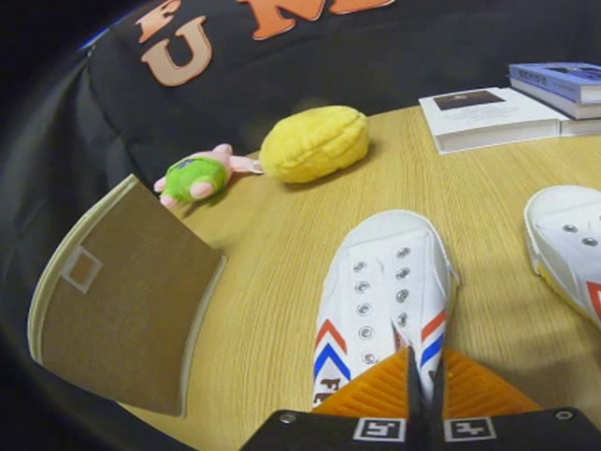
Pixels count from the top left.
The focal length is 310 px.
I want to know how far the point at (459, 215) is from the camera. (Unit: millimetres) Somewhere near 243 mm.
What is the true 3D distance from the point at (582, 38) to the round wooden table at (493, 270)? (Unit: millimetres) Around 745 mm.
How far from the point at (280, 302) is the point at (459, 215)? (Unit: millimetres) roughly 183 mm
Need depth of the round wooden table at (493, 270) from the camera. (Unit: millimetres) Looks like 179 mm.
